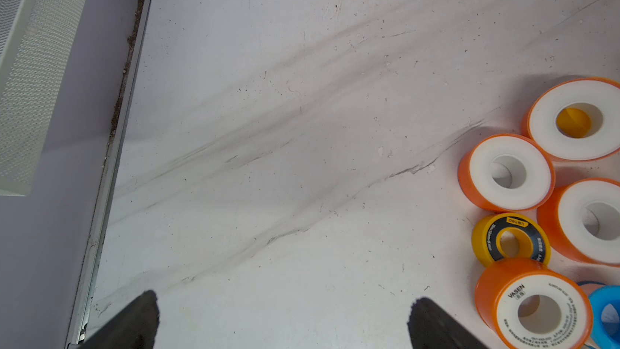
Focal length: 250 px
> Determine the left-right offset of the orange spool at <531, 304> from the fingertips. (Unit: mm)
Right: 214 millimetres.
> Determine the left-right offset of the black-and-yellow spool at <534, 246> from the fingertips. (Unit: mm)
Right: 224 millimetres.
> The black-and-yellow spool at <534, 246>: how far in front of the fingers, along the direction the hand points (mm)?
113 millimetres.
